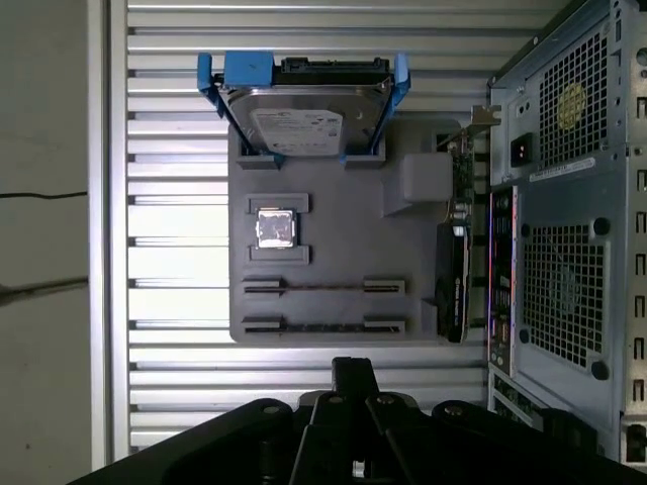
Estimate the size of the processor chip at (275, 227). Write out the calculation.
Physical size ≈ 3.4 cm
Edges: (275, 209), (275, 248)
Size in pixels = 248 - 209 = 39 px
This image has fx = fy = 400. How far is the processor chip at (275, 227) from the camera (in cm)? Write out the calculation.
Distance from the camera = focal length * physical size / size in pixels = 400 * 3.4 / 39 = 34.9 cm
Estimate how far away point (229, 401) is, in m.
0.38
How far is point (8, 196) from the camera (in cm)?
108.9
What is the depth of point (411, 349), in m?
0.38
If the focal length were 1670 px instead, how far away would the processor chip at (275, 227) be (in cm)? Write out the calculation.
Distance from the camera = focal length * physical size / size in pixels = 1670 * 3.4 / 39 = 145.6 cm
